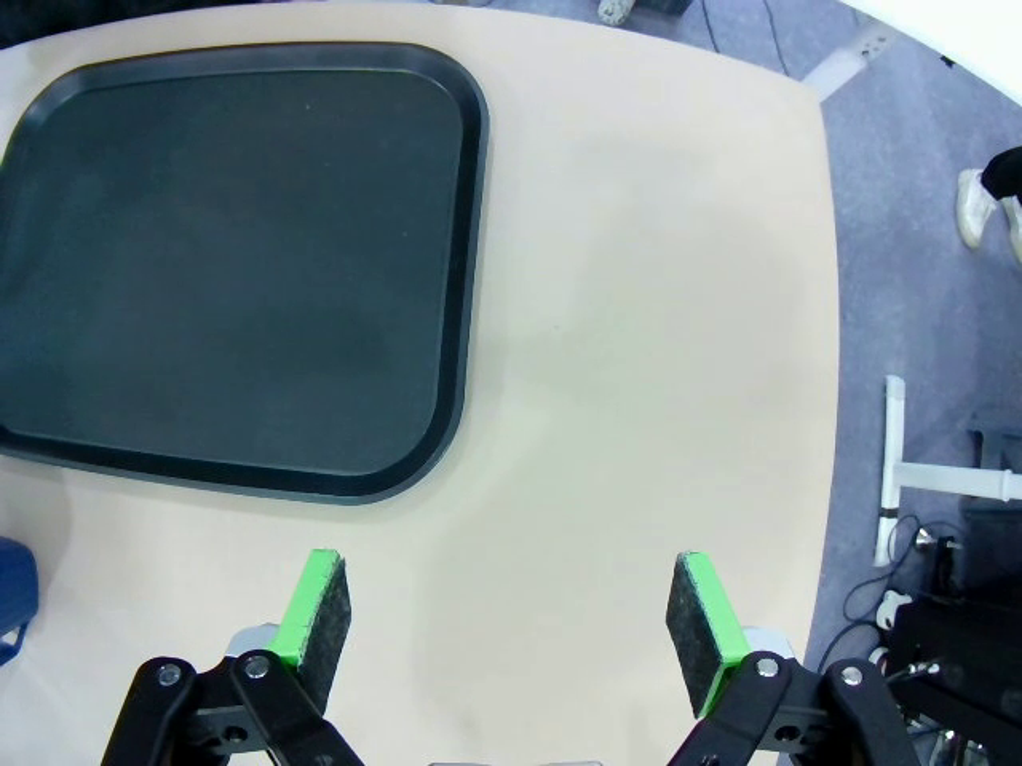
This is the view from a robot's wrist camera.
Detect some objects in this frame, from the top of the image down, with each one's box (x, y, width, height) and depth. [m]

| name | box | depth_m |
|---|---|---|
| white metal table leg | [803, 21, 96, 81] | 0.522 |
| black plastic tray | [0, 43, 487, 460] | 0.294 |
| white shoe | [957, 169, 39, 80] | 1.284 |
| white metal table leg | [873, 375, 149, 192] | 1.237 |

